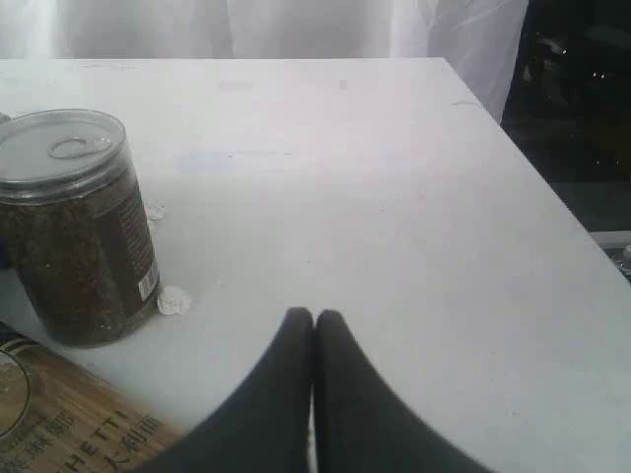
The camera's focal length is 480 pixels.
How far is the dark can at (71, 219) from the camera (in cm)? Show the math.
Actual span ≈ 13.7 cm
Endpoints: (45, 111), (101, 344)
Span in the image = √((101 − 45)² + (344 − 111)²) = 240 px
Depth = focal length × actual span ÷ span in the image = 480 × 13.7 ÷ 240 = 27.4 cm
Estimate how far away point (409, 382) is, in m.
0.268
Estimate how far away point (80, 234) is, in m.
0.252
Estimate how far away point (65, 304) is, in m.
0.270
